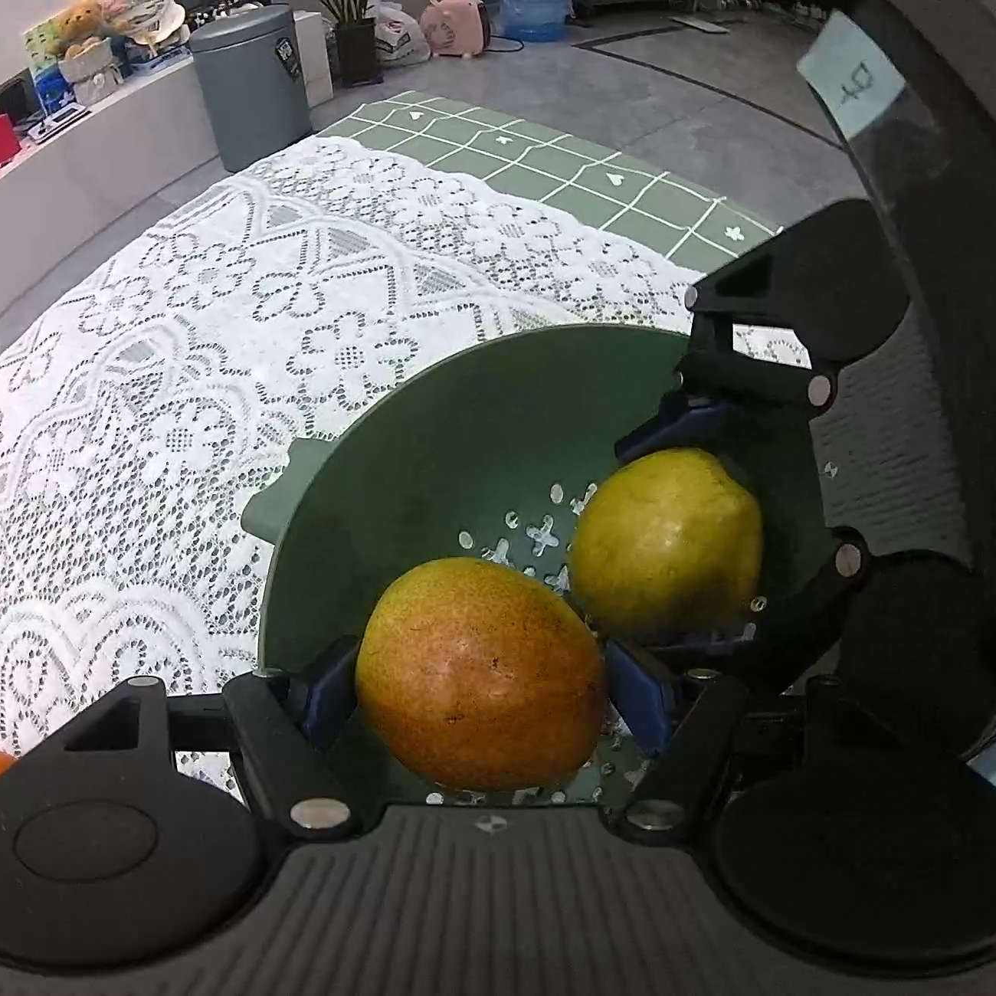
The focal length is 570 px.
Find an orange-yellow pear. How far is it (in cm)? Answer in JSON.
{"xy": [480, 675], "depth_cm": 11.6}
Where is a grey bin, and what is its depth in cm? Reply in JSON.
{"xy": [254, 77], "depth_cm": 91.6}
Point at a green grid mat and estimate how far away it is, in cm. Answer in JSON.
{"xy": [565, 169], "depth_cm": 37.5}
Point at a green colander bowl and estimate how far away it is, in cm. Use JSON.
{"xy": [411, 430], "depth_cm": 17.5}
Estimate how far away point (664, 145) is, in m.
1.20
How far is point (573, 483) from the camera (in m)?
0.23
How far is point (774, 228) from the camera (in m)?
0.34
